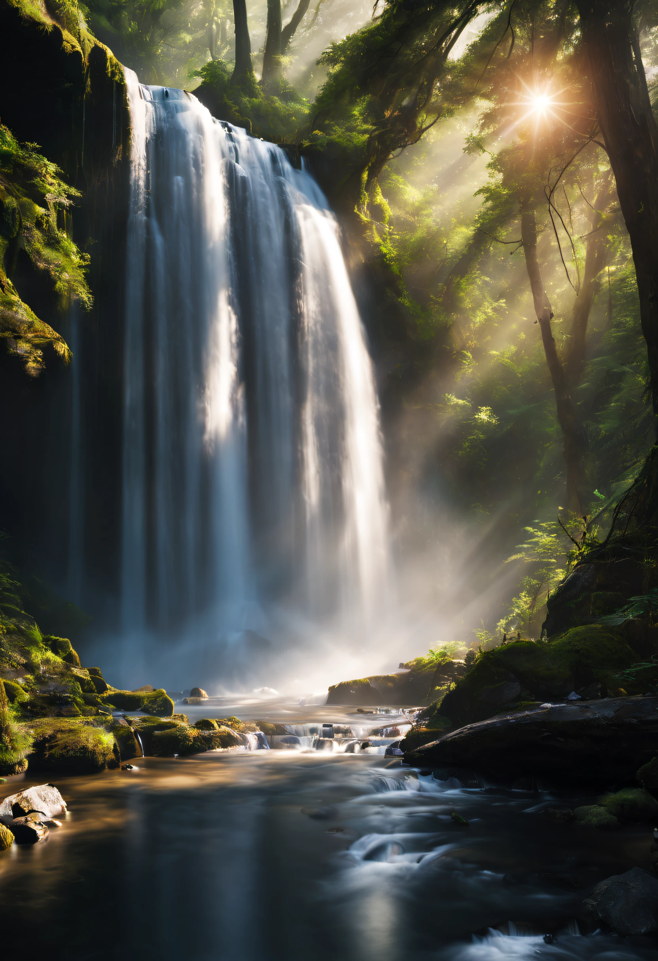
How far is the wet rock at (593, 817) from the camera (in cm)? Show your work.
Edge pixels: (575, 817), (616, 817)
True size ≈ 33.5 cm
Size in the image = 616 - 575 = 41 px
Focal length ≈ 570 px
Depth = focal length × true size / size in the image = 570 × 33.5 / 41 = 465.7 cm
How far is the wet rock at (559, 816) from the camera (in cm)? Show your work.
Edge pixels: (544, 813), (574, 814)
True size ≈ 26.1 cm
Size in the image = √((574 - 544)² + (814 - 813)²) = 30 px
Depth = focal length × true size / size in the image = 570 × 26.1 / 30 = 495.9 cm
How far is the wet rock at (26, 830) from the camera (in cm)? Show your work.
Edge pixels: (8, 828), (48, 828)
True size ≈ 31.2 cm
Size in the image = 48 - 8 = 40 px
Depth = focal length × true size / size in the image = 570 × 31.2 / 40 = 444.6 cm
